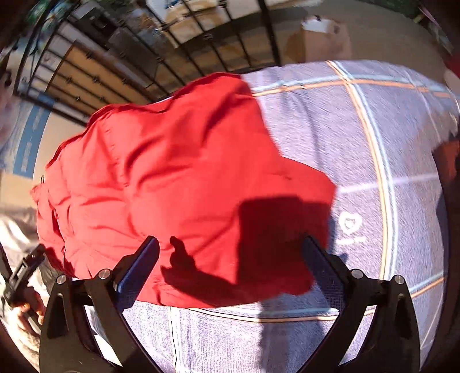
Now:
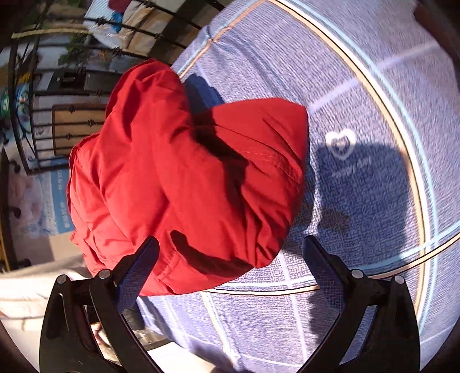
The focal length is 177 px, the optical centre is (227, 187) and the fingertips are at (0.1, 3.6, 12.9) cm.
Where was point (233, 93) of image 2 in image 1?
[285, 146]
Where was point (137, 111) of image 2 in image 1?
[221, 122]
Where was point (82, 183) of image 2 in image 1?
[98, 150]
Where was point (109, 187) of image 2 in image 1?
[155, 179]
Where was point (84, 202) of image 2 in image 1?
[90, 172]
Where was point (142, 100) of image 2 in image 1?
[229, 114]
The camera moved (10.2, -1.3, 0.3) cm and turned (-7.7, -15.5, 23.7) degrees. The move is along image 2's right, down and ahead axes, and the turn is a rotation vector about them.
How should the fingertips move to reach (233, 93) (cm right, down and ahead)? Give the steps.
In image 1: (285, 146)
Lens distortion: large, but it mostly cancels out here
Without the rotation = (285, 146) rotated by (7.7, 15.5, -23.7) degrees = (316, 79)
Shift in x = 316 − 233 = 83 px
Pixels from centre = 316 − 227 = 89 px
Depth = (focal length × move right − pixels from centre × move ahead) / shift = (177 × 10.2 − 89 × 0.3) / 83 = (1805.4 − 26.7) / 83 = 1778.7 / 83 = 21.4 cm
Right of the camera ≈ 0.9 cm
Down from the camera ≈ -12.8 cm
Offset = (right, down, depth) − fingertips = (0.9, -12.8, 21.4) − (0.1, 3.6, 12.9) = (0.8, -16.4, 8.5) cm
Between the fingers? no
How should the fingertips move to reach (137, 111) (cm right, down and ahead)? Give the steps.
In image 1: (221, 122)
Lens distortion: too large to triangulate
Estimated depth ≈ 16.9 cm
Right of the camera ≈ -10.3 cm
Down from the camera ≈ -8.7 cm
Offset = (right, down, depth) − fingertips = (-10.3, -8.7, 16.9) − (0.1, 3.6, 12.9) = (-10.4, -12.3, 4.0) cm
Between the fingers? no
